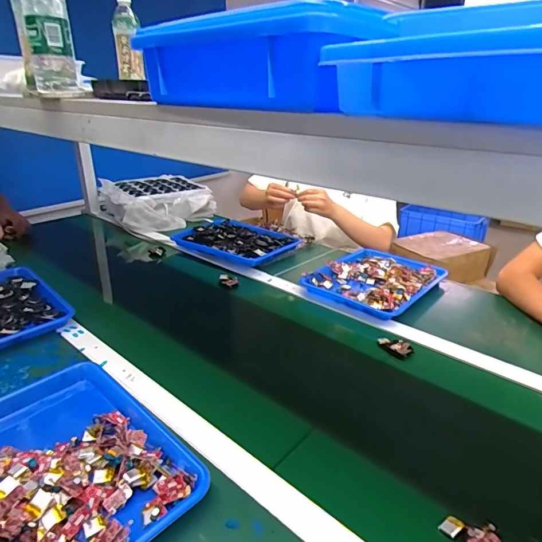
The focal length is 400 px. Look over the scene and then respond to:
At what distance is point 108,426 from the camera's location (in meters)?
0.546

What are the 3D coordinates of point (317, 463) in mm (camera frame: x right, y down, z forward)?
(61, 250, 524)

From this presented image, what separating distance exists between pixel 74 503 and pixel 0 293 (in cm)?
58.5

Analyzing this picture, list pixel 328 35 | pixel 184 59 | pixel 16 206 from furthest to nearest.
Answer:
pixel 16 206
pixel 184 59
pixel 328 35

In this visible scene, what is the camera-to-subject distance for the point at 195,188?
1.389m

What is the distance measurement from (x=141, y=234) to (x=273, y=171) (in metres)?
1.028

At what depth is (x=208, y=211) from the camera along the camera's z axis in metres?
1.414

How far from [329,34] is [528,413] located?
67.2 centimetres

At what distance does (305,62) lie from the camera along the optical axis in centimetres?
29.6

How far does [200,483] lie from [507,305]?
734mm

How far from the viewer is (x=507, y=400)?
672mm

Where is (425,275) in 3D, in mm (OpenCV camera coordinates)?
(367, 12, 960)

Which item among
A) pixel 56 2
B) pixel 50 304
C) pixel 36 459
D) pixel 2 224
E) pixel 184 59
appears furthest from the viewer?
pixel 2 224

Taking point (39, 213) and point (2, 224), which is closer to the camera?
point (2, 224)

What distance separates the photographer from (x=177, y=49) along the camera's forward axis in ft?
1.220

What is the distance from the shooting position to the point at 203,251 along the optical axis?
1.103 metres

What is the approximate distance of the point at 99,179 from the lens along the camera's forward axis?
4.634 ft

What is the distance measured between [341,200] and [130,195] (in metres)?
0.668

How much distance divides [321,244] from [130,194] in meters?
0.626

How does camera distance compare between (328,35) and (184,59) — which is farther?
(184,59)

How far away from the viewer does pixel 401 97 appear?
254mm

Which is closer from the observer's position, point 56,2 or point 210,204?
point 56,2

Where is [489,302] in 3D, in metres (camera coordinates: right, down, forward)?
(0.479, 0.069, 0.886)
